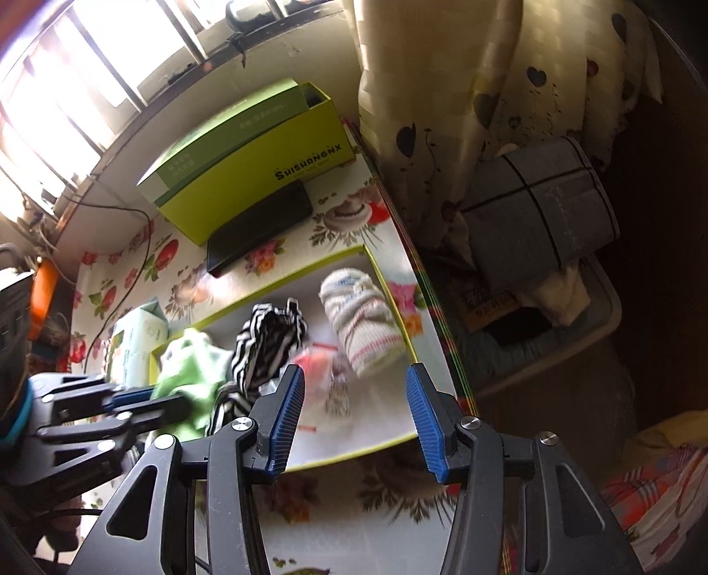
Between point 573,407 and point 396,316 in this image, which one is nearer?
point 396,316

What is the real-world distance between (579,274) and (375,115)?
1.532 feet

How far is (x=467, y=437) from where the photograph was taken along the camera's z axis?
0.232 feet

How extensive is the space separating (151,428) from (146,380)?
0.17m

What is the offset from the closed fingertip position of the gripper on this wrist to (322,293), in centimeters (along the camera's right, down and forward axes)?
(-2.5, -4.2, 8.0)

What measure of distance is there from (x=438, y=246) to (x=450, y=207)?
4.03 inches

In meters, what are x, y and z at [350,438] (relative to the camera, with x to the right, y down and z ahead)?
(-0.002, 0.104, 0.187)

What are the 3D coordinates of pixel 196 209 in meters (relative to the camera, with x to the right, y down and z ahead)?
(-0.219, -0.127, 0.320)

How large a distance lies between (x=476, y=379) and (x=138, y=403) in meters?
0.49

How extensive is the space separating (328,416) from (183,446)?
14.5 centimetres

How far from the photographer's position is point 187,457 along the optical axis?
62 millimetres

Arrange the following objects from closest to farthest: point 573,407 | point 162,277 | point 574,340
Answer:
point 162,277 → point 574,340 → point 573,407

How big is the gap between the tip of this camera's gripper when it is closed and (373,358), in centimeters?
4.5

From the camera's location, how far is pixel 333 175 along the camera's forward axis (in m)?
0.34

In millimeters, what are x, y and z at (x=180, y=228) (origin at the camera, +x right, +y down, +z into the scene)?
(-255, -106, 332)

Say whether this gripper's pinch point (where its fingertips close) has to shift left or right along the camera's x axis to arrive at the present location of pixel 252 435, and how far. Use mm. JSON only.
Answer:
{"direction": "left", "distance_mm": 33}

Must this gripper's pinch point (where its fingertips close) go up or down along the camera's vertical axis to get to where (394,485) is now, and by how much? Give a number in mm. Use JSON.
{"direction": "down", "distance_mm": 100}

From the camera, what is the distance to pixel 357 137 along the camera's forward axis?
0.37 meters

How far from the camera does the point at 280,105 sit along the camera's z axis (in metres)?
0.25

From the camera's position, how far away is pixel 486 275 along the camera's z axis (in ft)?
1.40

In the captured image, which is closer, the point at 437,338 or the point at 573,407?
the point at 437,338

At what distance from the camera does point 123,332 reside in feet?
0.83

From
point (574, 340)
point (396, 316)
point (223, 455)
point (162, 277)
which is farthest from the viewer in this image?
point (574, 340)

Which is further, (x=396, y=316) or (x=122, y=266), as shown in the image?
(x=122, y=266)

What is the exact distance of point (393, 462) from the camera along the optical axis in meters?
0.17

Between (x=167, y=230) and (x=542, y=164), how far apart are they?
0.74m

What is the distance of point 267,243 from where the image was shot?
0.32m
